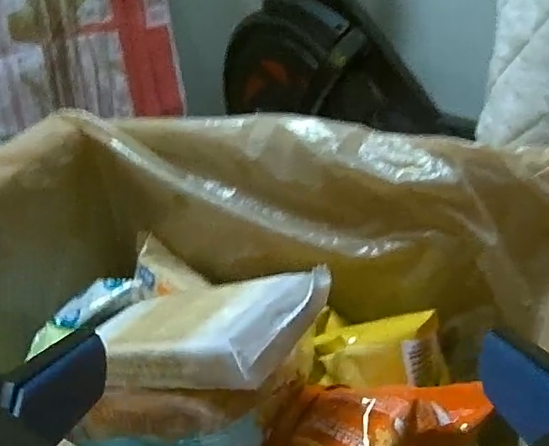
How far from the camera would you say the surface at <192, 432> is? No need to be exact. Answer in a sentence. By my estimate, the surface at <192, 432> is 22 cm from the camera.
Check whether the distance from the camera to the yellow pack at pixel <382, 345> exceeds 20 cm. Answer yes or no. Yes
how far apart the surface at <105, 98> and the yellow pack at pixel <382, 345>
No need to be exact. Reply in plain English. Straight-line distance, the surface at <105, 98> to the yellow pack at pixel <382, 345>: 89 cm.
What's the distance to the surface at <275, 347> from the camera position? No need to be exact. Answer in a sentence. The distance from the camera to the surface at <275, 347> comes out to 21 cm.
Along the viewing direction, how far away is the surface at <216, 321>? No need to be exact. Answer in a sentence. From the lens, the surface at <216, 321> is about 21 cm away.
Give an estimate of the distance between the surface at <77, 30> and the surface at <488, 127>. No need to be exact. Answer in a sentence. The estimated distance from the surface at <488, 127> to the surface at <77, 30> is 67 cm.
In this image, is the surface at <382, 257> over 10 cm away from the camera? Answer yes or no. Yes
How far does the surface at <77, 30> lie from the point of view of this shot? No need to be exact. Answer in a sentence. The camera is separated from the surface at <77, 30> by 97 cm.
